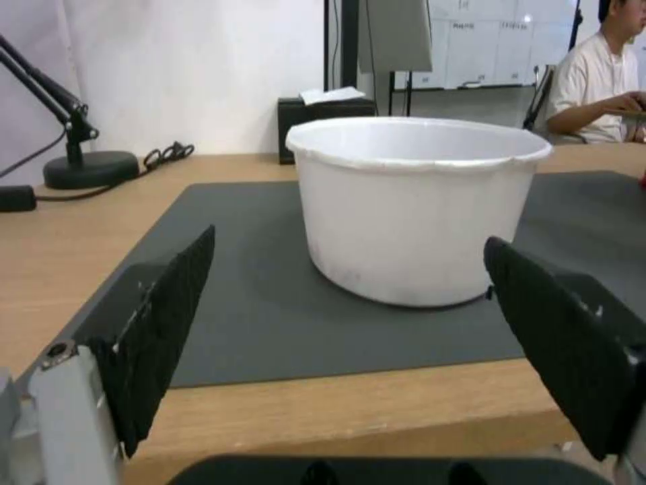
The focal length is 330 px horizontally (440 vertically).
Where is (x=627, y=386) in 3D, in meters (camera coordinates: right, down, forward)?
(0.066, 0.023, 0.070)

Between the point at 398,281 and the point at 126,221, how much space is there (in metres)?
0.375

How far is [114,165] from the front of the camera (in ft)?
1.894

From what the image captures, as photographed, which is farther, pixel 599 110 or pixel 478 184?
pixel 599 110

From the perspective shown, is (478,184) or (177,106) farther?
(177,106)

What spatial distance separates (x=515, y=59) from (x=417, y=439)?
11.328 feet

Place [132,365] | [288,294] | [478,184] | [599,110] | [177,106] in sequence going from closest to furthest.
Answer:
[132,365]
[478,184]
[288,294]
[177,106]
[599,110]

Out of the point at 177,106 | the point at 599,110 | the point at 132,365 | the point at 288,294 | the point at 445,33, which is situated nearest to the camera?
the point at 132,365

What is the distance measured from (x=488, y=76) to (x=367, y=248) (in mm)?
3220

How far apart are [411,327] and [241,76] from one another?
2.157 feet

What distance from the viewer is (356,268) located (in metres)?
0.267

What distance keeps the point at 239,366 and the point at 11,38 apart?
0.830 metres

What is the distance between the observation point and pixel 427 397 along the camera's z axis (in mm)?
208

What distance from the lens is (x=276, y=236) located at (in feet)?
1.293

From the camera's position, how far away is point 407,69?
1.844 metres

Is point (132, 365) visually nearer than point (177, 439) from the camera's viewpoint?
Yes

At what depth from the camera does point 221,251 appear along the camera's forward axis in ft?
1.185

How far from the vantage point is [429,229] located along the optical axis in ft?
0.802

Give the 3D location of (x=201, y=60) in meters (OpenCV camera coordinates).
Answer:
(-0.280, -0.314, 0.738)

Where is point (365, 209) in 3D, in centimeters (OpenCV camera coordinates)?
(3.0, -2.0, 24.1)

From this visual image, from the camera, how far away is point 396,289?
0.268m

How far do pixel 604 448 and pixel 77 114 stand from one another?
2.419 feet

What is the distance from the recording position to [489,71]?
289.9cm
